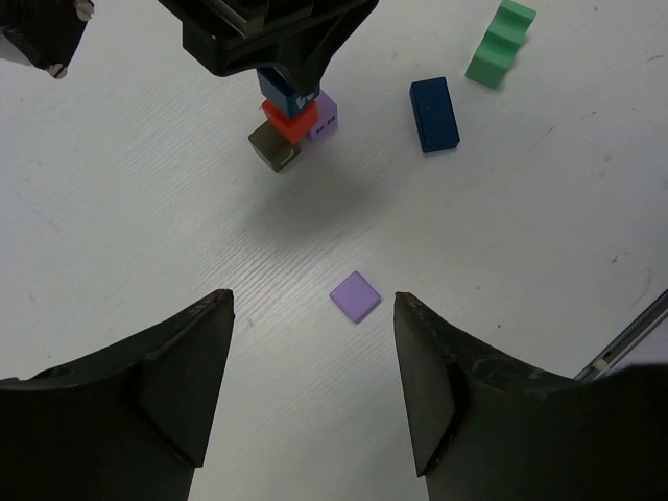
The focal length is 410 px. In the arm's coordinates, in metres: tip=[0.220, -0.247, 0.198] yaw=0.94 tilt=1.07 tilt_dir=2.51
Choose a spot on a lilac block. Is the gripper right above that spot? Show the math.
Lilac block: at (353, 296)
Where the gripper would land: (322, 317)
Error right in the picture ≈ 0.025 m
Error up in the picture ≈ 0.015 m
Picture right, in the arm's axes = (cos(yaw), sin(yaw)) = (cos(0.94), sin(0.94)) = (0.590, 0.808)
Picture up, in the arm's axes = (-sin(yaw), cos(yaw)) = (-0.808, 0.590)
Move = error right × picture right + error up × picture up = 0.025 × (0.590, 0.808) + 0.015 × (-0.808, 0.590) = (0.003, 0.029) m
Target = tip + move = (0.220, -0.247) + (0.003, 0.029) = (0.223, -0.218) m
Length of the move = √(0.003² + 0.029²) = 0.029 m
Lined up (within 0.02 m)? 0.029 ≥ 0.02, so no
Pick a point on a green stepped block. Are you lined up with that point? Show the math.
Green stepped block: at (504, 37)
Where the gripper would land: (322, 317)
Error right in the picture ≈ 0.150 m
Error up in the picture ≈ 0.226 m
Picture right, in the arm's axes = (cos(yaw), sin(yaw)) = (cos(0.94), sin(0.94)) = (0.590, 0.808)
Picture up, in the arm's axes = (-sin(yaw), cos(yaw)) = (-0.808, 0.590)
Move = error right × picture right + error up × picture up = 0.150 × (0.590, 0.808) + 0.226 × (-0.808, 0.590) = (-0.094, 0.255) m
Target = tip + move = (0.220, -0.247) + (-0.094, 0.255) = (0.126, 0.008) m
Length of the move = √((-0.094)² + 0.255²) = 0.272 m
Lined up (within 0.02 m)? 0.272 ≥ 0.02, so no
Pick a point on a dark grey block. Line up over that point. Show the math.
Dark grey block: at (272, 146)
Where the gripper would land: (322, 317)
Error right in the picture ≈ -0.039 m
Error up in the picture ≈ 0.134 m
Picture right, in the arm's axes = (cos(yaw), sin(yaw)) = (cos(0.94), sin(0.94)) = (0.590, 0.808)
Picture up, in the arm's axes = (-sin(yaw), cos(yaw)) = (-0.808, 0.590)
Move = error right × picture right + error up × picture up = -0.039 × (0.590, 0.808) + 0.134 × (-0.808, 0.590) = (-0.131, 0.048) m
Target = tip + move = (0.220, -0.247) + (-0.131, 0.048) = (0.089, -0.199) m
Length of the move = √((-0.131)² + 0.048²) = 0.140 m
Already lined up (within 0.02 m)? 0.140 ≥ 0.02, so no
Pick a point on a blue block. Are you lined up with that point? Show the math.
Blue block: at (430, 96)
Where the gripper would land: (322, 317)
Error right in the picture ≈ 0.091 m
Error up in the picture ≈ 0.183 m
Picture right, in the arm's axes = (cos(yaw), sin(yaw)) = (cos(0.94), sin(0.94)) = (0.590, 0.808)
Picture up, in the arm's axes = (-sin(yaw), cos(yaw)) = (-0.808, 0.590)
Move = error right × picture right + error up × picture up = 0.091 × (0.590, 0.808) + 0.183 × (-0.808, 0.590) = (-0.094, 0.181) m
Target = tip + move = (0.220, -0.247) + (-0.094, 0.181) = (0.126, -0.066) m
Length of the move = √((-0.094)² + 0.181²) = 0.204 m
Lined up (within 0.02 m)? 0.204 ≥ 0.02, so no
